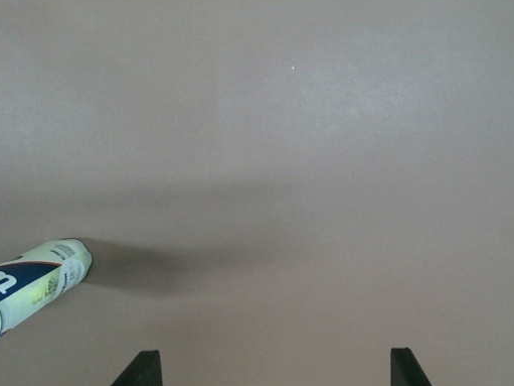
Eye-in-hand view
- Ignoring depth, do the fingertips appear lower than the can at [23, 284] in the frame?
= yes
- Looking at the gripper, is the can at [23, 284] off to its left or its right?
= left
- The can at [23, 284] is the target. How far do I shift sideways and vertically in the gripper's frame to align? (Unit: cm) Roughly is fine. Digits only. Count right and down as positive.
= -32, 6
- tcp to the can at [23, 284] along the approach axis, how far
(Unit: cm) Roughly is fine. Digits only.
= 29
